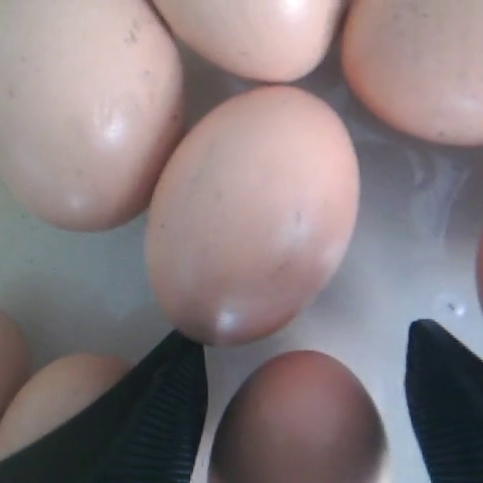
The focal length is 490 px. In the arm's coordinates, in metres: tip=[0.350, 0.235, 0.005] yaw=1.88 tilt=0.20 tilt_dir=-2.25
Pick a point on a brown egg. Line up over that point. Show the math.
Brown egg: pixel (295, 424)
Where the gripper would land: (304, 360)
Error right in the image ≈ 0.000 m
Error up in the image ≈ -0.001 m
Image right, in the arm's axes = (cos(yaw), sin(yaw)) = (cos(1.88), sin(1.88)) = (-0.304, 0.953)
Image up, in the arm's axes = (-sin(yaw), cos(yaw)) = (-0.953, -0.304)
Move = error right * image right + error up * image up = 0.000 * (-0.304, 0.953) + (-0.001) * (-0.953, -0.304) = (0.001, 0.000) m
Target = tip + move = (0.350, 0.235) + (0.001, 0.000) = (0.351, 0.235) m
Length of the move = sqrt(0.001^2 + 0.000^2) = 0.001 m
Lined up already (within 0.02 m)? 0.001 < 0.02, so yes
